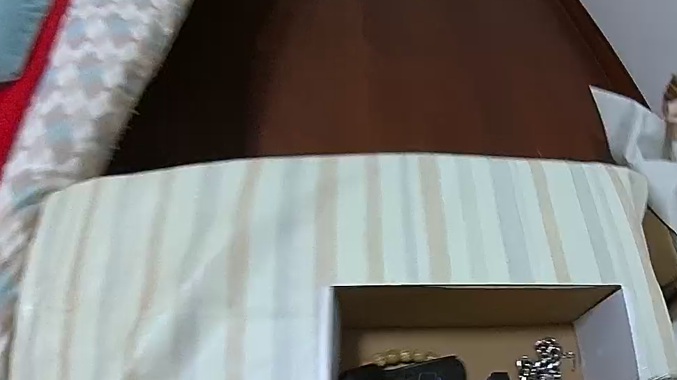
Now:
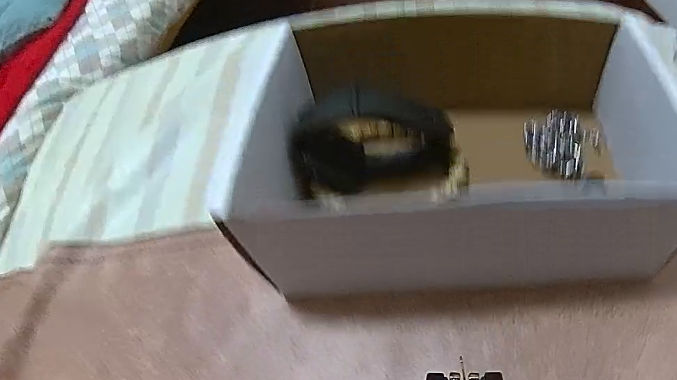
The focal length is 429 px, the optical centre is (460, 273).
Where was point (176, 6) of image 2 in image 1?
[150, 64]
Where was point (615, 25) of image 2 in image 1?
[608, 291]
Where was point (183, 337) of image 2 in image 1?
out of view
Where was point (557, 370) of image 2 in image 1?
out of view
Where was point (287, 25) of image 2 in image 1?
[328, 289]
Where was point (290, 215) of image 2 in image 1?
out of view
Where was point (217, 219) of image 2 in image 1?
out of view
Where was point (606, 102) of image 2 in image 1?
[585, 331]
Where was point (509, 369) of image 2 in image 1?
out of view
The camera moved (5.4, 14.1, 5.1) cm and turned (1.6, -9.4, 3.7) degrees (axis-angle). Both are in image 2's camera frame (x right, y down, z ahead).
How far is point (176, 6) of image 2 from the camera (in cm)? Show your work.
Match in image 1: (150, 64)
Lens distortion: too large to triangulate
Depth by eye ~ 41.1 cm
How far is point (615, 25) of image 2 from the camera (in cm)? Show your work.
Match in image 1: (608, 291)
Lens distortion: too large to triangulate
Depth by eye ~ 19.0 cm
